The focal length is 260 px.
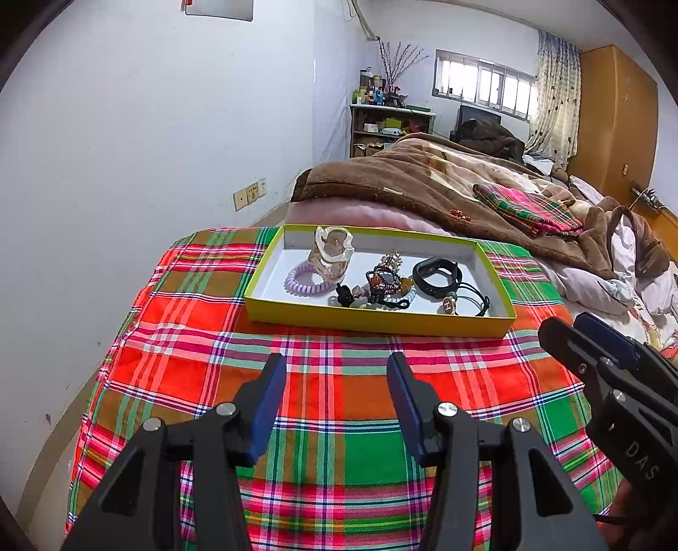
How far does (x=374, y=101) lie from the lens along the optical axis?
1.864 meters

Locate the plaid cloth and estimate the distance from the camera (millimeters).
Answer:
(322, 403), 196 millimeters

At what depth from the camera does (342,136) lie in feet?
6.370

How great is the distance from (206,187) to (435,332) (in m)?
1.044

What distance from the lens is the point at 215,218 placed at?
40.79 inches

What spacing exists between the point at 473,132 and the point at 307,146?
56.83 inches

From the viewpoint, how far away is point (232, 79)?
777 millimetres

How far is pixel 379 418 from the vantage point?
186 mm

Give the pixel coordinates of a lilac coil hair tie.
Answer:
(306, 289)

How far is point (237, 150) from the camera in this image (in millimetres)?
1006

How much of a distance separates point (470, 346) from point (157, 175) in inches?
39.00

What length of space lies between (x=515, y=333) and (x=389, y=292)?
6.28 inches

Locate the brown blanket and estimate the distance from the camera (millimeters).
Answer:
(415, 178), 618 millimeters

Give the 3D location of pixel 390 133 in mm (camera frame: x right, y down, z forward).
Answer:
(483, -1395, 1955)

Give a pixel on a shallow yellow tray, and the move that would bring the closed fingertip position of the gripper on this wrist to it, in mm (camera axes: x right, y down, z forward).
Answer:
[373,324], offset (36, -4, 110)

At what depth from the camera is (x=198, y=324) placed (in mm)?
248

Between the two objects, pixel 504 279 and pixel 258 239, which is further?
pixel 258 239

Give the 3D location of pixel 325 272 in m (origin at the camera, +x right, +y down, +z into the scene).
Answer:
(-0.011, -0.022, 0.285)

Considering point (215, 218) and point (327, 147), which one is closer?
point (215, 218)

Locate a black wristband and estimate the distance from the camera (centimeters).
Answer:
(437, 275), 31.8 centimeters

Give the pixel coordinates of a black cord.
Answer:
[475,296]

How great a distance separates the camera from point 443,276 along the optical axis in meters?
0.316

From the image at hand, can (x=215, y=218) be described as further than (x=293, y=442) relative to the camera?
Yes
